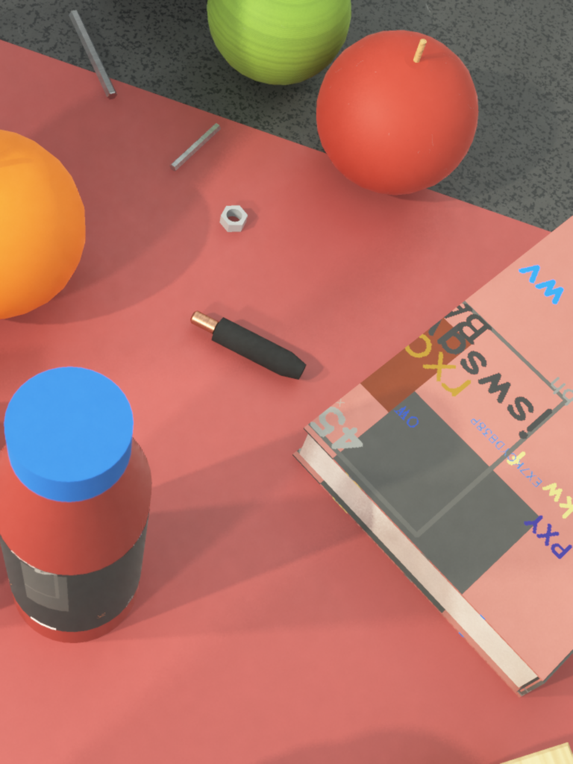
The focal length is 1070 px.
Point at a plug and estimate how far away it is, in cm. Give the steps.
Position in the image: (251, 345)
Edges: (191, 315), (302, 372)
Span in the image = √((302 - 191)² + (372 - 315)²) = 125 px
Real span ≈ 4.8 cm
Depth = focal length · real span / span in the image = 1070 · 4.8 / 125 = 41.1 cm
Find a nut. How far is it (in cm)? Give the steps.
Position in the image: (233, 213)
Edges: (220, 218), (246, 218)
Span in the image = 246 - 220 = 26 px
Real span ≈ 1.1 cm
Depth = focal length · real span / span in the image = 1070 · 1.1 / 26 = 45.3 cm
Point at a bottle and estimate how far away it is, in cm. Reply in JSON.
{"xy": [72, 504], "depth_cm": 26.2}
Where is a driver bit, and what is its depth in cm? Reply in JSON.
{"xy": [92, 54], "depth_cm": 46.7}
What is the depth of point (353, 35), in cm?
50.4
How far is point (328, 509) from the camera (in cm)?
39.2
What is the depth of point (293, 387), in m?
0.412
